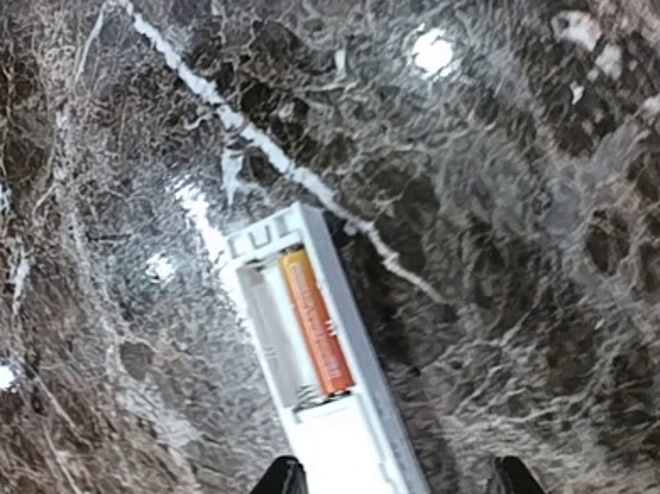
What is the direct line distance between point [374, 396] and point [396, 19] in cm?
12.5 centimeters
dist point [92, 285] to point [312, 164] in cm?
10.8 centimeters
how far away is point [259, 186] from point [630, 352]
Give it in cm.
13.4 centimeters
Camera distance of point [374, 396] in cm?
16.8 centimeters
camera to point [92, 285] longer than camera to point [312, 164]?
yep
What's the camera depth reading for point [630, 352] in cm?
15.6 centimeters
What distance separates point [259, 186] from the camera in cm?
20.3 centimeters
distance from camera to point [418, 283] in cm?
18.1 centimeters
